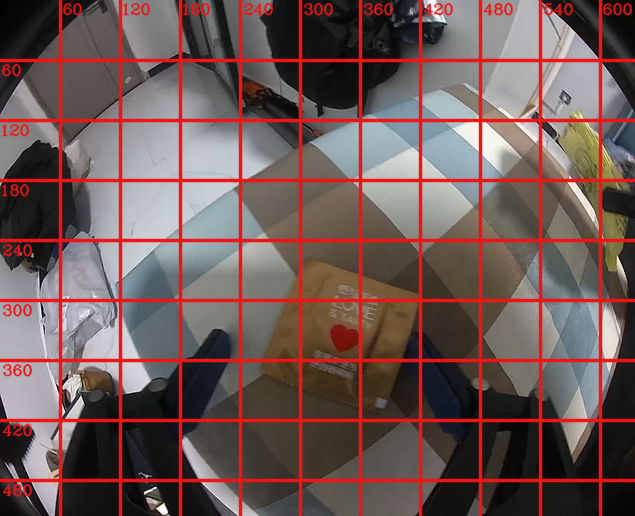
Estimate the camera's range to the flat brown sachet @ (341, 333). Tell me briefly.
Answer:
Roughly 111 mm from the viewpoint.
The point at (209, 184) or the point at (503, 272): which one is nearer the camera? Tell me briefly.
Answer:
Going with the point at (503, 272).
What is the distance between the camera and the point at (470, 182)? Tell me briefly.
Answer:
Its depth is about 147 mm.
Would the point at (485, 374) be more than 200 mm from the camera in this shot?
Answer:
no
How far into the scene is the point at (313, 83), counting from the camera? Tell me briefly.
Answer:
Roughly 353 mm from the viewpoint.
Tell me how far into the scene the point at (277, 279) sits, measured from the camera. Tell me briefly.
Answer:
123 mm or so.
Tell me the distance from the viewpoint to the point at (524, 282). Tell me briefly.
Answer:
Estimated at 123 mm.
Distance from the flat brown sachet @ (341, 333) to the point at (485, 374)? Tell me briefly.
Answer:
Roughly 90 mm.
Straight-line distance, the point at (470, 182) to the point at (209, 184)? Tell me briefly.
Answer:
Estimated: 720 mm.
